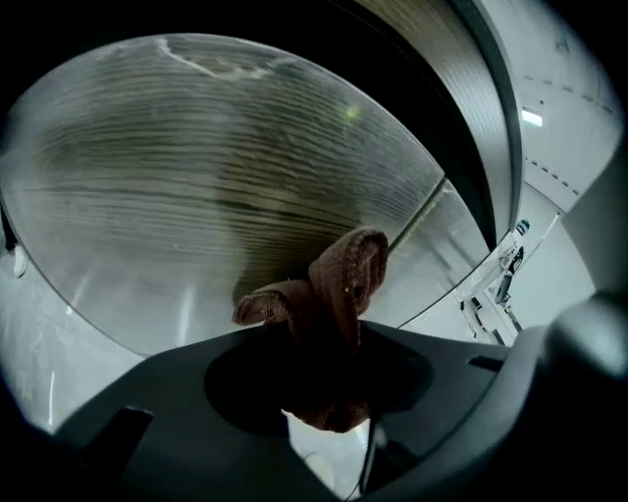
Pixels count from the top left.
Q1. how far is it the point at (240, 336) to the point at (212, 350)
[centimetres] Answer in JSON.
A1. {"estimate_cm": 1.7}

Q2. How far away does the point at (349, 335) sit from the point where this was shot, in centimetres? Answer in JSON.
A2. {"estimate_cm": 7.6}

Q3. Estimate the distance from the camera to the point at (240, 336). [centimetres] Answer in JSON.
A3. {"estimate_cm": 7.0}

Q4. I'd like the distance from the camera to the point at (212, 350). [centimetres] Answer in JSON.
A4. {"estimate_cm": 5.7}

